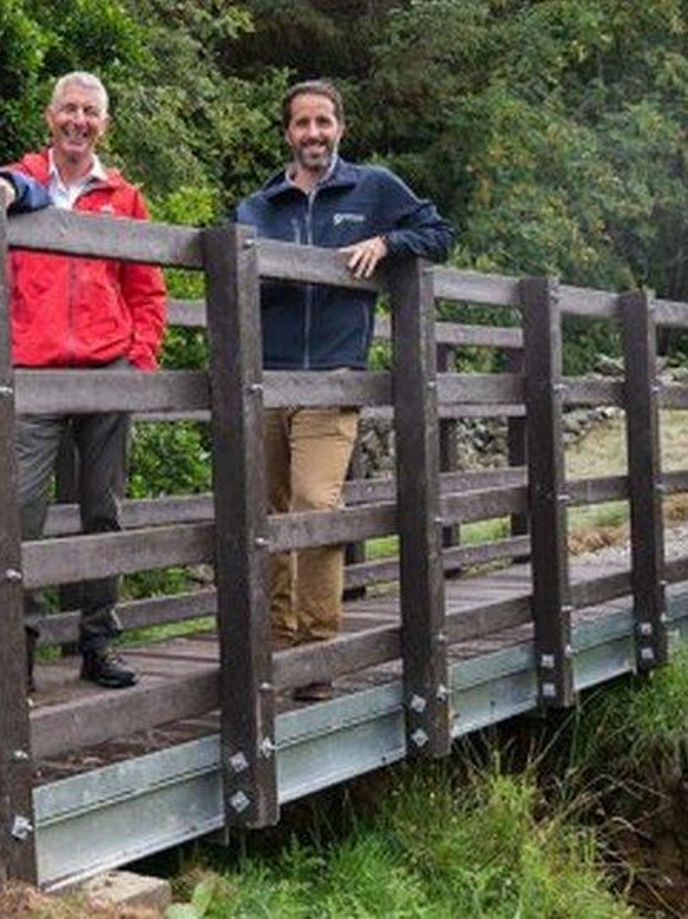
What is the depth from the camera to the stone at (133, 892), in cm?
452.0
